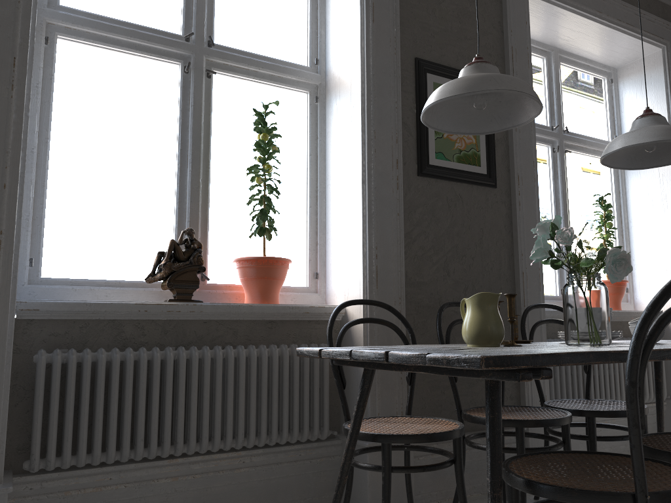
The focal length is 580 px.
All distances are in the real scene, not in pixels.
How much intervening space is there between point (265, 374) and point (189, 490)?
1.77 ft

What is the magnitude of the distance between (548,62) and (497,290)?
196 cm

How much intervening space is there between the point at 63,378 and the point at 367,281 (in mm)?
1273

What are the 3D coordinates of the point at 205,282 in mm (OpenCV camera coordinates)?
(-710, 142, 2657)

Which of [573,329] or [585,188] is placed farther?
[585,188]

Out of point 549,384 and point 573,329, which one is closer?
point 573,329

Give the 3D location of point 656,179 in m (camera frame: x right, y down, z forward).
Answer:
(2.10, -0.51, 4.11)

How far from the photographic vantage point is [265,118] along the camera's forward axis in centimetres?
276

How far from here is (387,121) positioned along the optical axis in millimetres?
2776

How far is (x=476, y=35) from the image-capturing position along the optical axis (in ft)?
10.5

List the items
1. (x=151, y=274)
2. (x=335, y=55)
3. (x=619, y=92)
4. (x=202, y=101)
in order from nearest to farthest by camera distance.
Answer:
(x=151, y=274), (x=202, y=101), (x=335, y=55), (x=619, y=92)

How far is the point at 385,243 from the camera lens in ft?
8.80

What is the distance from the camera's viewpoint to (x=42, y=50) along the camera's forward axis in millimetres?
2408

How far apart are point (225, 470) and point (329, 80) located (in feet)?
6.43

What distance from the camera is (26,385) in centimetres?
210

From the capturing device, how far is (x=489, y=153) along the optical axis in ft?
10.2

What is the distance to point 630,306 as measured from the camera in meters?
4.18

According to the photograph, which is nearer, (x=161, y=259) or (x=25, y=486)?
(x=25, y=486)

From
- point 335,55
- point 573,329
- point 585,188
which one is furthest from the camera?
point 585,188

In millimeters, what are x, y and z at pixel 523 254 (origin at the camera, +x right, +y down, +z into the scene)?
(878, 16, 3133)

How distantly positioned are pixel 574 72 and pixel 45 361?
388 inches

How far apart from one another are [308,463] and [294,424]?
225 mm

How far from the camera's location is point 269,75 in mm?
2958
